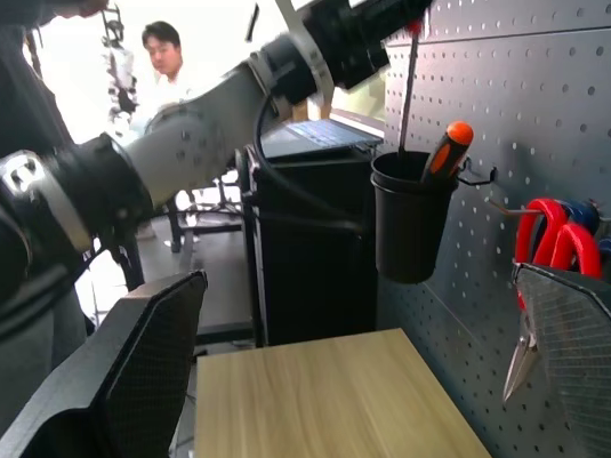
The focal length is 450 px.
Prompt: distance from camera to the black cup?
Response: Approximately 40.0 centimeters.

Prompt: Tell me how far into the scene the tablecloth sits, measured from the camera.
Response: I can't tell, because I don't see any tablecloth.

